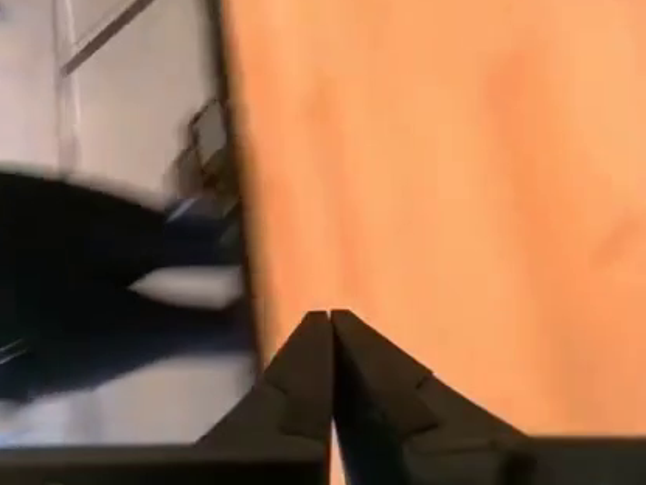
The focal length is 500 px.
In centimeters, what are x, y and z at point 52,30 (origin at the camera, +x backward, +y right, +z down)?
(-240.3, -133.1, -104.1)

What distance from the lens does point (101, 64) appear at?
2.070 m

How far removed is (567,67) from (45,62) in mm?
2713

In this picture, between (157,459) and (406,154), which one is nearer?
(157,459)

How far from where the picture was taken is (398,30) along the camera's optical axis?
14.32 inches

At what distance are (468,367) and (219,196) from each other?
0.253 m

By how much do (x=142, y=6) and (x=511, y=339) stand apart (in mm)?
2055

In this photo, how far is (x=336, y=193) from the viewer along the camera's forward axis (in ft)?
1.262

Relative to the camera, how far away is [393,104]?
1.185 ft

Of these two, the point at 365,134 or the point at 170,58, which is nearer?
the point at 365,134

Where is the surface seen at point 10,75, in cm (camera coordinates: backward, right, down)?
(-234.1, -150.9, -80.6)

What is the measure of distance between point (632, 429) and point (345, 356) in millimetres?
242

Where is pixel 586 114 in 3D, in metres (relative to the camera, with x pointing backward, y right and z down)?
(-0.287, 0.144, -0.070)

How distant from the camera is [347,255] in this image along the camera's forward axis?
37.4 cm

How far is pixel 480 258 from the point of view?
0.315 meters

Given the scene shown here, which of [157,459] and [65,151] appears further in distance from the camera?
[65,151]

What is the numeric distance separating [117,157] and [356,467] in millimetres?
2065

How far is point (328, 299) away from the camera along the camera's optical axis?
1.248ft

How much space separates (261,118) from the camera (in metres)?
0.437

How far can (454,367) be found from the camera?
12.55 inches

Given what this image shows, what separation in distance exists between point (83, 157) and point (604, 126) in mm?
2190

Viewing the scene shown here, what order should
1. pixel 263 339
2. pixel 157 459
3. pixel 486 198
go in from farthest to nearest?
pixel 263 339, pixel 486 198, pixel 157 459

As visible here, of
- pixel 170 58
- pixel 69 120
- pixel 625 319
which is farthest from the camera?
pixel 69 120
